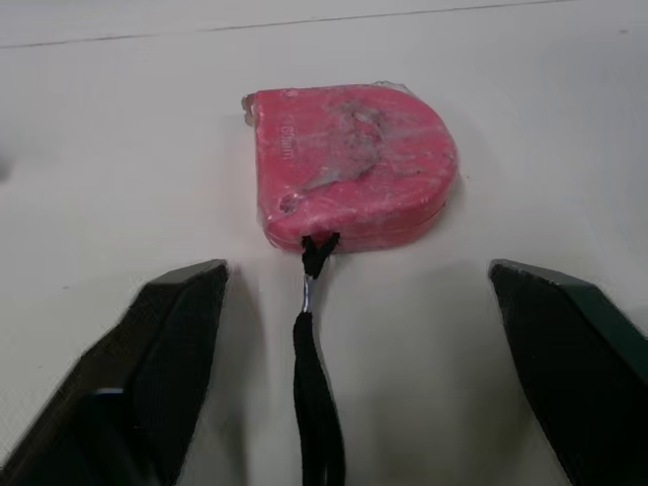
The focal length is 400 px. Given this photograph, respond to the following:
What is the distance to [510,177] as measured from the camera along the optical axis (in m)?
0.13

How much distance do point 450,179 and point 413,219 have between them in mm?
15

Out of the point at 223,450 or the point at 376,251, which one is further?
the point at 376,251

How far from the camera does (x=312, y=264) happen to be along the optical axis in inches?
4.01

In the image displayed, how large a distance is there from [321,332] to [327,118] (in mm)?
64

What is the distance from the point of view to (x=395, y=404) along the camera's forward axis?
0.283 ft

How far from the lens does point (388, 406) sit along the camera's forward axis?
8.6cm

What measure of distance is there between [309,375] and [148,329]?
0.04 metres

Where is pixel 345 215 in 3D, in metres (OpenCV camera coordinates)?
(0.005, -0.007, 0.102)

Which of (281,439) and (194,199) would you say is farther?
(194,199)

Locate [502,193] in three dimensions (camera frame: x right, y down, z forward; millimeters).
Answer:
(55, -15, 121)

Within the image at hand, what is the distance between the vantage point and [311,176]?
107 millimetres

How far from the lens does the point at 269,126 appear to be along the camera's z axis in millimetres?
120

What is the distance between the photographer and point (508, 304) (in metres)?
0.09

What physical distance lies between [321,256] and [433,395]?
0.04 meters

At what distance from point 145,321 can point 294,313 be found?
0.04 metres

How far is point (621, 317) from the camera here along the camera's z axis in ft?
0.21

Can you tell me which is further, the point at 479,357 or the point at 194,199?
the point at 194,199

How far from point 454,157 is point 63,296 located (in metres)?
0.11

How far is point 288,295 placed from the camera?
100 millimetres

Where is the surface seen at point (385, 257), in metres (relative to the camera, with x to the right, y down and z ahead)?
(0.016, 0.004, 0.107)
